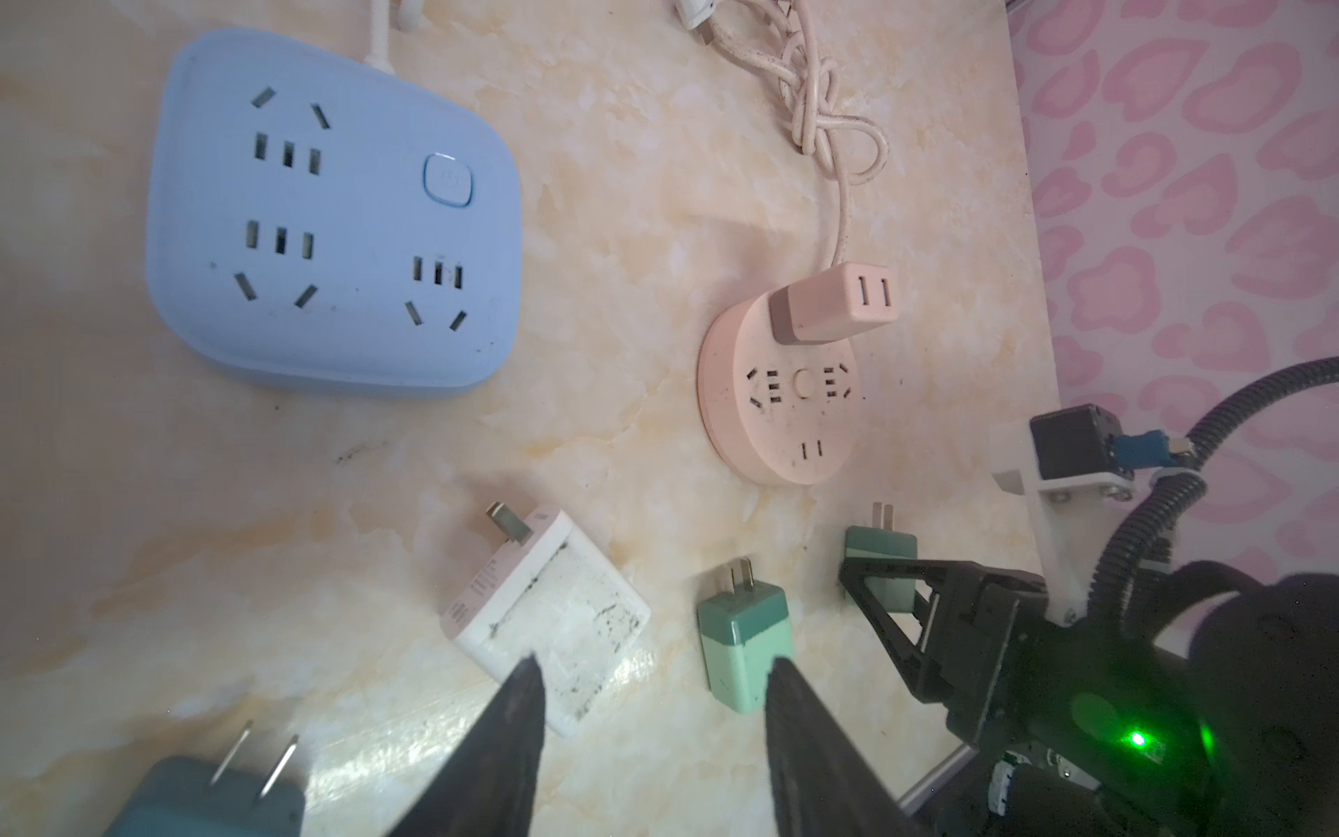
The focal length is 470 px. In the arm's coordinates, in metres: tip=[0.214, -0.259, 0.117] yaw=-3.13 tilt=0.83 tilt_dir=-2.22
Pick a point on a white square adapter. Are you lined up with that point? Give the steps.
White square adapter: pixel (546, 602)
Going straight down, the gripper lands at: (526, 606)
Error right in the image: about 0.006 m
Error up in the image: about 0.000 m
Image right, in the arm's axes = (cos(yaw), sin(yaw)) = (cos(-3.13), sin(-3.13)) = (-1.000, -0.012)
Image up, in the arm's axes = (-sin(yaw), cos(yaw)) = (0.012, -1.000)
Move = error right * image right + error up * image up = 0.006 * (-1.000, -0.012) + 0.000 * (0.012, -1.000) = (-0.006, 0.000) m
New position = tip + move = (0.214, -0.259) + (-0.006, 0.000) = (0.208, -0.259) m
Distance to move = sqrt((-0.006)^2 + 0.000^2) = 0.006 m
Lined up (within 0.02 m)? 0.006 < 0.02, so yes
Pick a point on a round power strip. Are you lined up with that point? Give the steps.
Round power strip: pixel (778, 396)
Going straight down, the gripper lands at: (526, 606)
Error right in the image: about 0.126 m
Error up in the image: about 0.082 m
Image right, in the arm's axes = (cos(yaw), sin(yaw)) = (cos(-3.13), sin(-3.13)) = (-1.000, -0.012)
Image up, in the arm's axes = (-sin(yaw), cos(yaw)) = (0.012, -1.000)
Move = error right * image right + error up * image up = 0.126 * (-1.000, -0.012) + 0.082 * (0.012, -1.000) = (-0.125, -0.084) m
New position = tip + move = (0.214, -0.259) + (-0.125, -0.084) = (0.089, -0.343) m
Distance to move = sqrt((-0.125)^2 + (-0.084)^2) = 0.151 m
Lined up (within 0.02 m)? 0.151 >= 0.02, so no
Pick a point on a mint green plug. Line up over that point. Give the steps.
Mint green plug: pixel (741, 617)
Going straight down, the gripper lands at: (526, 606)
Error right in the image: about 0.102 m
Error up in the image: about -0.017 m
Image right, in the arm's axes = (cos(yaw), sin(yaw)) = (cos(-3.13), sin(-3.13)) = (-1.000, -0.012)
Image up, in the arm's axes = (-sin(yaw), cos(yaw)) = (0.012, -1.000)
Move = error right * image right + error up * image up = 0.102 * (-1.000, -0.012) + (-0.017) * (0.012, -1.000) = (-0.102, 0.016) m
New position = tip + move = (0.214, -0.259) + (-0.102, 0.016) = (0.112, -0.243) m
Distance to move = sqrt((-0.102)^2 + 0.016^2) = 0.103 m
Already lined up (within 0.02 m)? 0.103 >= 0.02, so no
